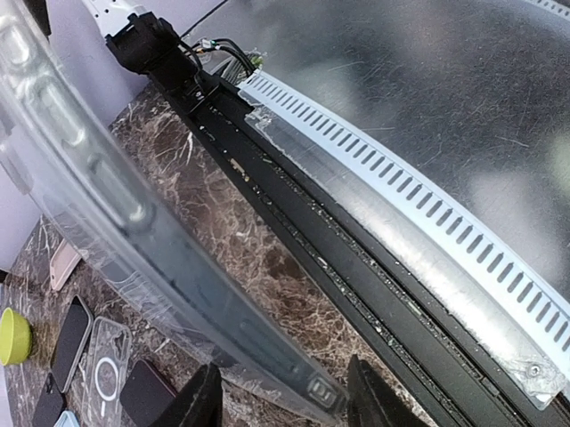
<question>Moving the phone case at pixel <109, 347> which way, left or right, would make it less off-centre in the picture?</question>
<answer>Right.</answer>
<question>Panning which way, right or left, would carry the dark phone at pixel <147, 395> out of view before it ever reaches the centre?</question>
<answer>Right.</answer>
